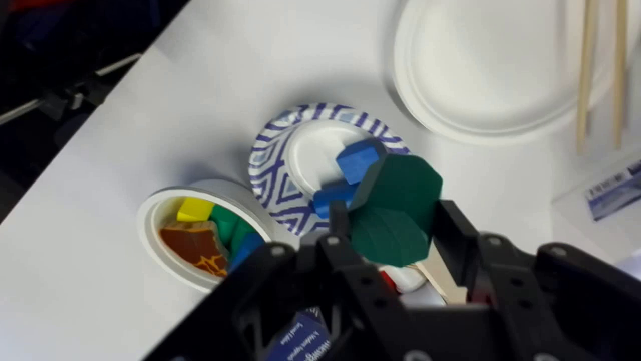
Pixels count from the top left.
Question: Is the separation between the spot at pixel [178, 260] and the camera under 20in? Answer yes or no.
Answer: yes

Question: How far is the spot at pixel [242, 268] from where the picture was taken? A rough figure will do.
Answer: 11cm.

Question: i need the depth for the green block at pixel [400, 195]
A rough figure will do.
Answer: That's 16cm.

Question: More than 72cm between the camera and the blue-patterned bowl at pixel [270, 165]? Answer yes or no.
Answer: no

